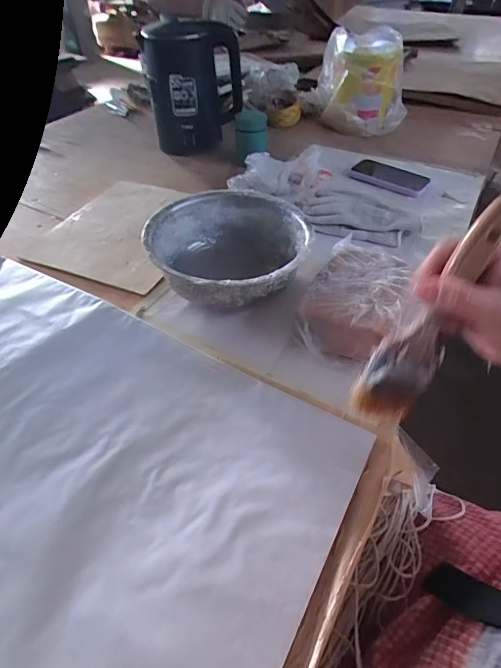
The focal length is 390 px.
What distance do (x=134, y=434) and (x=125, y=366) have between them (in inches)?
3.36

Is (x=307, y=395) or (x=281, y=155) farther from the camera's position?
(x=281, y=155)

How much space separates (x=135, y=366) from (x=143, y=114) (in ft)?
3.209

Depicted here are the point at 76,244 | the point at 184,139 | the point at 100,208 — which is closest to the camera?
the point at 76,244

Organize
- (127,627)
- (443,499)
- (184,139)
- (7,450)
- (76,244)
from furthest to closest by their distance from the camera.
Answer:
(184,139) → (76,244) → (443,499) → (7,450) → (127,627)

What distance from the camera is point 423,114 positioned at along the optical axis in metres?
1.056

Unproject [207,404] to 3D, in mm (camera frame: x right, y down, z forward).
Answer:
(-45, 74, 415)

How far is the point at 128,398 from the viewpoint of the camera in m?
0.415

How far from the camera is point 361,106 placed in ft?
3.151

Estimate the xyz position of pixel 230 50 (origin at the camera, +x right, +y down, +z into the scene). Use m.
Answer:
(-0.042, -0.614, 0.851)

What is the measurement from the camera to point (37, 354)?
44.5 cm

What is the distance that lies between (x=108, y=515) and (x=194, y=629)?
0.379ft

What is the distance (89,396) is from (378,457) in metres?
0.296

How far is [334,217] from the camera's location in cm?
64.5

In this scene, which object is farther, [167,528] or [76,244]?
[76,244]

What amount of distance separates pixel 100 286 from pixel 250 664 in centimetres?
46.6

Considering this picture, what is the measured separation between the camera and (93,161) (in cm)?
90.9

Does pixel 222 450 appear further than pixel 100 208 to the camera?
No

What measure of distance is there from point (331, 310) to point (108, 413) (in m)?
0.263

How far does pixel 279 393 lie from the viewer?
418mm

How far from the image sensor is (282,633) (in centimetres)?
27.5

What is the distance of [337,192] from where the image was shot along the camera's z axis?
689 mm

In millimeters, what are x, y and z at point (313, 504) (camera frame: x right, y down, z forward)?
(55, 147, 339)
